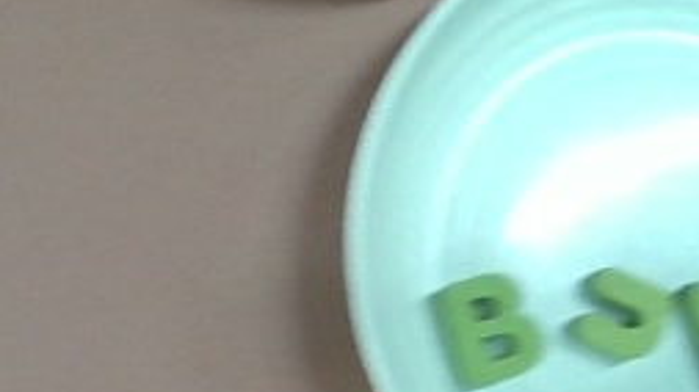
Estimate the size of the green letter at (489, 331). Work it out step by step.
Physical span ≈ 3.0 cm
Edge pixels: (472, 280), (505, 380)
Span in pixels = √((505 - 472)² + (380 - 280)²) = 105 px
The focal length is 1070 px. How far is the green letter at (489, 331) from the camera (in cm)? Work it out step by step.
Distance from the camera = focal length · physical span / span in pixels = 1070 · 3.0 / 105 = 30.6 cm
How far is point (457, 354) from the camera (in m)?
0.305
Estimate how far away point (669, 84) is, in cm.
31.9
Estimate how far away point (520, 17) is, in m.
0.308
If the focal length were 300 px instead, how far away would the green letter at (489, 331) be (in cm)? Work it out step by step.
Distance from the camera = focal length · physical span / span in pixels = 300 · 3.0 / 105 = 8.6 cm
